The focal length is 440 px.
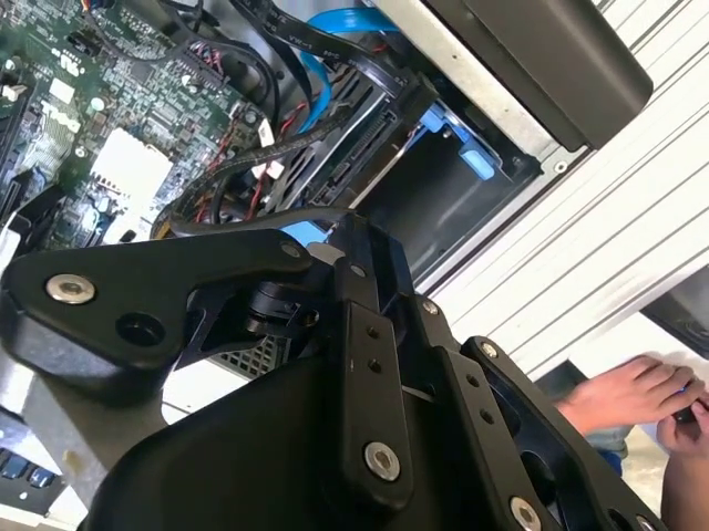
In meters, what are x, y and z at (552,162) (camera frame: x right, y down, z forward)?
(0.078, -0.040, 0.170)

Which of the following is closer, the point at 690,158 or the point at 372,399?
the point at 372,399

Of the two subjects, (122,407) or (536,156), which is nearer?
(122,407)

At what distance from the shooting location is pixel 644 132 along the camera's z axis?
32.6 cm

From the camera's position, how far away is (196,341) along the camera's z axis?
0.097m

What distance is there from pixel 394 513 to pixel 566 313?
0.417m

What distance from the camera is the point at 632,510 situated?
0.083 metres

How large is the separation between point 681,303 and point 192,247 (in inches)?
19.44

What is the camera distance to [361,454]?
0.066 m

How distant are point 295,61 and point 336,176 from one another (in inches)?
2.32

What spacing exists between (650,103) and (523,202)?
0.217 metres

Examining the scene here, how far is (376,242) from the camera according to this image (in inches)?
6.20

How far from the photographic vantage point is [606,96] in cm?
15.6

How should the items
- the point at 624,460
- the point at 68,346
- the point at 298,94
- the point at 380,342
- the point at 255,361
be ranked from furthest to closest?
1. the point at 624,460
2. the point at 298,94
3. the point at 255,361
4. the point at 380,342
5. the point at 68,346

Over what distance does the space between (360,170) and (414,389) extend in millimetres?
117

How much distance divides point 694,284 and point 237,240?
46.9 cm

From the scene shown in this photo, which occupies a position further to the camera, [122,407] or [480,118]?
[480,118]

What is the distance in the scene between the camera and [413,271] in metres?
0.222

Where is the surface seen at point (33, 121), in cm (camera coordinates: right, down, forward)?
(-22.5, -10.1, 30.6)

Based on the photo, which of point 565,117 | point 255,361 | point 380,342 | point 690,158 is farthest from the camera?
point 690,158

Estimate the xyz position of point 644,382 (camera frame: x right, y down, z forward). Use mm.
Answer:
(366, 149, 545)

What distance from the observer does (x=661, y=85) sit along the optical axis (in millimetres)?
308

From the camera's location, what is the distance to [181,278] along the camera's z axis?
85 millimetres
